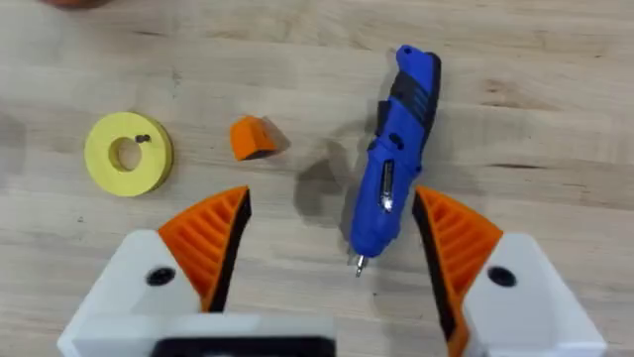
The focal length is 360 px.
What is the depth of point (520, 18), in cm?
36.4
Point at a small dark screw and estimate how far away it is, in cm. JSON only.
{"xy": [144, 138], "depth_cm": 37.3}
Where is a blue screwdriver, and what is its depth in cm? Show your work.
Pixel: (406, 114)
Edge pixels: (370, 256), (421, 52)
Apparent span = √((421 − 370)² + (256 − 52)²) = 210 px
True span ≈ 20.1 cm
Depth = focal length × true span ÷ apparent span = 360 × 20.1 ÷ 210 = 34.5 cm
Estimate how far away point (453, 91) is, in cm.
37.3
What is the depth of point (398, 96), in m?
0.34
